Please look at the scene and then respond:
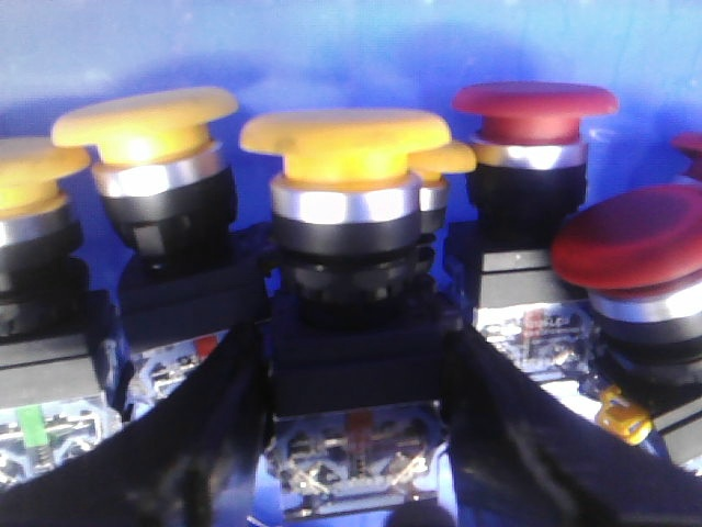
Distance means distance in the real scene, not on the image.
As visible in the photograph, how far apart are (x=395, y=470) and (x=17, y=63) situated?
129 mm

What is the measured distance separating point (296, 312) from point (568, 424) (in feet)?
0.18

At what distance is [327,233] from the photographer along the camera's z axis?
0.323 feet

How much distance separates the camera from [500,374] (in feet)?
0.30

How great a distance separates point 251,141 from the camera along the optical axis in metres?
0.10

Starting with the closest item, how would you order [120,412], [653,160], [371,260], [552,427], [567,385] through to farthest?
[552,427] → [371,260] → [120,412] → [567,385] → [653,160]

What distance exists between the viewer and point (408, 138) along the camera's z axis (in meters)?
0.10

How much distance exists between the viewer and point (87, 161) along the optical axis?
0.387 feet

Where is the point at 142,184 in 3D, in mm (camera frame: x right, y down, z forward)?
(-42, -11, 109)

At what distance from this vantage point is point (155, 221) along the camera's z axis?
0.369 ft

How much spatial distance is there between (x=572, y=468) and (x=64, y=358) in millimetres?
102

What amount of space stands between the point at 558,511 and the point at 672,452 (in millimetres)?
76

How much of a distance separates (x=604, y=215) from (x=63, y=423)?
0.13 metres

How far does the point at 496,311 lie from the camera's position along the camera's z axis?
13.8 cm

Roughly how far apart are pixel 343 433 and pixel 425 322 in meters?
0.03

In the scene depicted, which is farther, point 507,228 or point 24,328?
point 507,228

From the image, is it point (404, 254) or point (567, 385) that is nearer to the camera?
point (404, 254)

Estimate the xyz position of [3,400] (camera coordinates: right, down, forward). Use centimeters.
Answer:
(-7.5, 3.5, 11.7)

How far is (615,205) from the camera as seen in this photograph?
12.9 cm

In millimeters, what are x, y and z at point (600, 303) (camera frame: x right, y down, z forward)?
(57, 15, 124)

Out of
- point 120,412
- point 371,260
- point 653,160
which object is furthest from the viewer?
point 653,160

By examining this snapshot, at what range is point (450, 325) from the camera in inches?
4.29

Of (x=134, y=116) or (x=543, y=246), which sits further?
(x=543, y=246)
